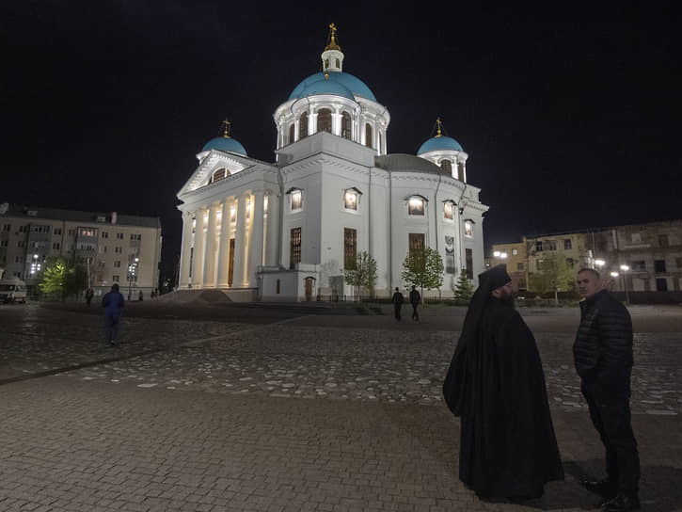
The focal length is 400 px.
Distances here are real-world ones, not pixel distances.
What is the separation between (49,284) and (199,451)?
231 ft

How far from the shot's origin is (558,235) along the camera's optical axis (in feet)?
201

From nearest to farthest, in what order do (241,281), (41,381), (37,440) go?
(37,440) → (41,381) → (241,281)

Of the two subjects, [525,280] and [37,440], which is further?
[525,280]

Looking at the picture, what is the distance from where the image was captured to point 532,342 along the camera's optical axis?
9.90 feet

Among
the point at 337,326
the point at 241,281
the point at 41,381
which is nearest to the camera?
the point at 41,381

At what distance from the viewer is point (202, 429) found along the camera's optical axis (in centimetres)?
431

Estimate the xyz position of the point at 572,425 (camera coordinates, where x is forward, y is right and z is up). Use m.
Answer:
(4.65, 2.64, -1.94)

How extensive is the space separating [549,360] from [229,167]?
134 ft

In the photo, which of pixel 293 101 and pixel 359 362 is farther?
pixel 293 101

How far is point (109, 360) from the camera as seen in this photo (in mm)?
8604

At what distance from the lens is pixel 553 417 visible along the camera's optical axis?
5.02 metres

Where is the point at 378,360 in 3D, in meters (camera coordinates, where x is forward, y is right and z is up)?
(8.95, 0.83, -2.32)

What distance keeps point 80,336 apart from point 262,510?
13158mm

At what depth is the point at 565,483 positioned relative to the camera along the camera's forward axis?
130 inches

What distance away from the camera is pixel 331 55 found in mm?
49541

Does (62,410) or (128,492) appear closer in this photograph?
(128,492)

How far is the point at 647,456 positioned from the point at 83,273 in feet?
233

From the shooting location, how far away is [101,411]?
4.87 metres

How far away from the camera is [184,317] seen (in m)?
22.1

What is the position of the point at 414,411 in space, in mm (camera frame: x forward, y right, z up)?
(5145, 930, -1976)

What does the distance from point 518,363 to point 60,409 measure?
17.2ft

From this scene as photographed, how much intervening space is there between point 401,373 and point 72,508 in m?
5.74
